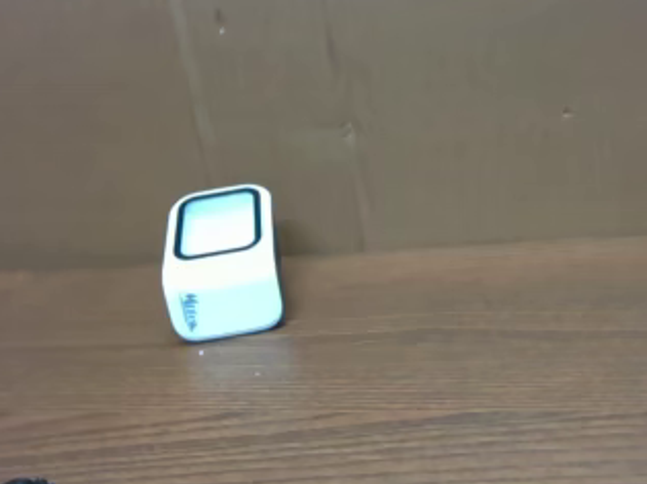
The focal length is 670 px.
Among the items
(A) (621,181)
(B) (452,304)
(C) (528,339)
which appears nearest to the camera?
(C) (528,339)

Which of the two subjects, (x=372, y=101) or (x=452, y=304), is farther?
(x=372, y=101)

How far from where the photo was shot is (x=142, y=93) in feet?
2.134

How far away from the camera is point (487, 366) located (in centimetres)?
43.6

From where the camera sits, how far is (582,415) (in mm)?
373

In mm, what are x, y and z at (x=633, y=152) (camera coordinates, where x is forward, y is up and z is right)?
(554, 77, 266)

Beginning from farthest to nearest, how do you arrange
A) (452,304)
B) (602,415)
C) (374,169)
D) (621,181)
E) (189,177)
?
(189,177)
(374,169)
(621,181)
(452,304)
(602,415)

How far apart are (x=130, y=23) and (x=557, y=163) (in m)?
0.402

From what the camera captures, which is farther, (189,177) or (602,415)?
(189,177)

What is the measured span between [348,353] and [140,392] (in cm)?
15.2

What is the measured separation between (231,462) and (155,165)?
0.370 m

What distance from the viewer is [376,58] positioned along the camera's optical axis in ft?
1.899

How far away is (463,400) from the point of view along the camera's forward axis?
15.99 inches

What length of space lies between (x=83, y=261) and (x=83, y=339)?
195mm

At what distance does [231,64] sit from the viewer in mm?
615

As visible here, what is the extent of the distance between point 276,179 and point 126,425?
286 millimetres

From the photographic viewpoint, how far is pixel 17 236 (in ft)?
2.512

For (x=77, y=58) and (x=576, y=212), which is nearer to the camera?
(x=576, y=212)

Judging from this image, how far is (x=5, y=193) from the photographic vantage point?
2.445ft

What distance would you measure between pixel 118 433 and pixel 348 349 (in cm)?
16.6

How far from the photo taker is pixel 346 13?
0.570 metres

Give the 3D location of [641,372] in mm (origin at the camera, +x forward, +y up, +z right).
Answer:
(398, -82, 200)

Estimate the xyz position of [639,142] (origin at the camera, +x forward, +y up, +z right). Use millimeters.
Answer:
(549, 85, 270)
